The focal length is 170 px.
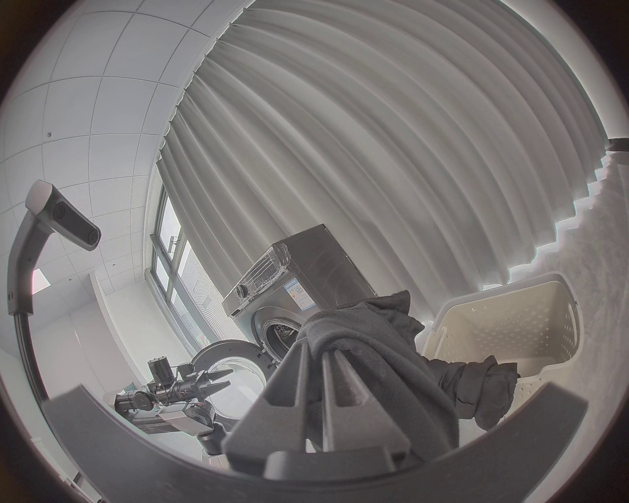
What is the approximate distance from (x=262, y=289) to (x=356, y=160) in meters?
0.754

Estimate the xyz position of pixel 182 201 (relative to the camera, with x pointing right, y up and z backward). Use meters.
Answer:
(-1.277, 0.480, -1.344)

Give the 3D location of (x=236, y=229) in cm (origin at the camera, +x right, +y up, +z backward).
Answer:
(-58.0, 16.3, -118.2)

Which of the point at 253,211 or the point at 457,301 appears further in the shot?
the point at 253,211

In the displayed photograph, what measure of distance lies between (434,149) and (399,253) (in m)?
0.499

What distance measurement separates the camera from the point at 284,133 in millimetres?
870

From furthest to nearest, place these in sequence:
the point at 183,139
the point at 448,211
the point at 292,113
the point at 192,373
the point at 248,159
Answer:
1. the point at 183,139
2. the point at 248,159
3. the point at 292,113
4. the point at 448,211
5. the point at 192,373

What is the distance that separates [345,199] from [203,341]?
3.681 meters

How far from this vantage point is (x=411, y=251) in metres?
0.778

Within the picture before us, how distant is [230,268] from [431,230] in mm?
1413

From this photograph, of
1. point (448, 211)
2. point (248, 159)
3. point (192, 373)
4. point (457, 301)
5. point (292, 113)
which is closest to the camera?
point (192, 373)

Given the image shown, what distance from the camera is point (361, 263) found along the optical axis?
2.825 feet

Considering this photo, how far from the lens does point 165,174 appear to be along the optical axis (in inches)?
55.68

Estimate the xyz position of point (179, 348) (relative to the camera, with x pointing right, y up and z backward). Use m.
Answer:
(-2.910, -2.107, -2.724)

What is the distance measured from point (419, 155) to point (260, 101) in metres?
0.964

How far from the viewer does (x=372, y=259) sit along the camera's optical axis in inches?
34.41

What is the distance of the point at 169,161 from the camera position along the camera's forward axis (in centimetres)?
136.8

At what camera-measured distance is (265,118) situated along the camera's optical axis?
90.5cm

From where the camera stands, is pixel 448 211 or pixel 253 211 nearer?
pixel 448 211

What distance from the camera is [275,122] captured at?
85.5cm

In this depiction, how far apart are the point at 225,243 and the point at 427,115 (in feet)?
4.947

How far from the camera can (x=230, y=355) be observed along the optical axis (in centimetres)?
66.9

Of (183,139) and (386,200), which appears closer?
(386,200)
